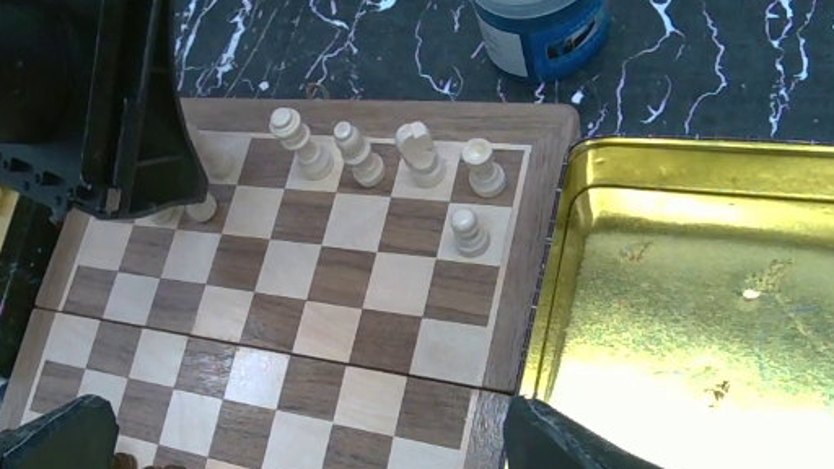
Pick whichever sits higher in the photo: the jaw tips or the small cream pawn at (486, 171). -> the small cream pawn at (486, 171)
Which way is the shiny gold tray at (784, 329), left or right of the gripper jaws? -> right
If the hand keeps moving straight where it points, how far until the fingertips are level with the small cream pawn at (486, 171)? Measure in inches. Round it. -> 7
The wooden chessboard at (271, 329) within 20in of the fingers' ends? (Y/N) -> Y
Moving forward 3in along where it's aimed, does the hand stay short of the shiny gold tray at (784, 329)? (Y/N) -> Y
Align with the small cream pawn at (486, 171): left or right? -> right
